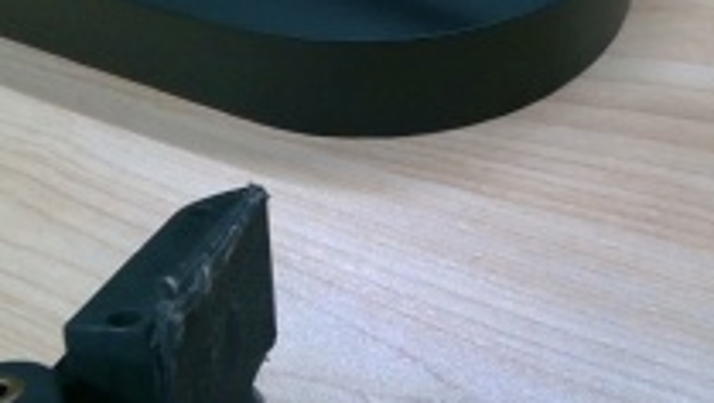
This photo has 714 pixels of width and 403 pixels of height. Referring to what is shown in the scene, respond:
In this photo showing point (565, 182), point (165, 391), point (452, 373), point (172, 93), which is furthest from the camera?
point (172, 93)

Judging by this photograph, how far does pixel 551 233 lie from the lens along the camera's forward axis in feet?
0.522

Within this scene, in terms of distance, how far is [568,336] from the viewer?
0.468ft

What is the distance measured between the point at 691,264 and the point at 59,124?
0.155 metres

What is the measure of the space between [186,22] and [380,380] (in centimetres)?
9.2

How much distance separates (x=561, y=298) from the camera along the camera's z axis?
14.8 cm

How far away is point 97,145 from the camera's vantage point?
0.625ft

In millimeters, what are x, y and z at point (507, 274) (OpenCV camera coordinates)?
(32, 15, 154)

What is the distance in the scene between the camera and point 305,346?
14.8cm

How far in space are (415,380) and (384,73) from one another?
6.8 cm

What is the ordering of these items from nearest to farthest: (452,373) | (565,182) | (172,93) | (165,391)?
(165,391) < (452,373) < (565,182) < (172,93)

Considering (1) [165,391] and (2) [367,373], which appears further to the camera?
(2) [367,373]

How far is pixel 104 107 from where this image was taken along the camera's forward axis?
0.199 metres

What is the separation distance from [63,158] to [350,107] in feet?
0.232

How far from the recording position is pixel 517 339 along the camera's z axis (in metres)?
0.144

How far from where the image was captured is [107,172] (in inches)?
7.24

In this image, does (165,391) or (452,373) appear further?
(452,373)

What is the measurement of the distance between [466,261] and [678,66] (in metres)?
0.085

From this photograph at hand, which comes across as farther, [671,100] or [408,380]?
[671,100]

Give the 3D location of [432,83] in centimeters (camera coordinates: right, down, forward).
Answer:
(1.8, -2.7, 17.0)

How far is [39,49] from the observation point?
21.6 centimetres

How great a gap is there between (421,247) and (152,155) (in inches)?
2.81

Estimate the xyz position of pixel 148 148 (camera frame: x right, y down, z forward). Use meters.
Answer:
(-0.050, -0.013, 0.188)
